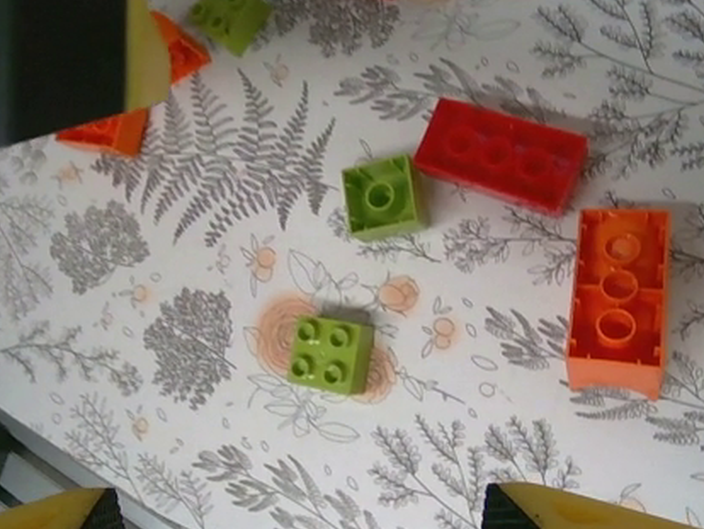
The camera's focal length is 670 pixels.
**Which sideways nudge to the green lego at (232,12) is the risky one with the green brick at (386,204) nearby, left or right from the camera's view?**
right

**If an outpainting tool extended the scene outward past the green lego at (232,12), away from the green brick at (386,204), which border would grow, left or right?**
left

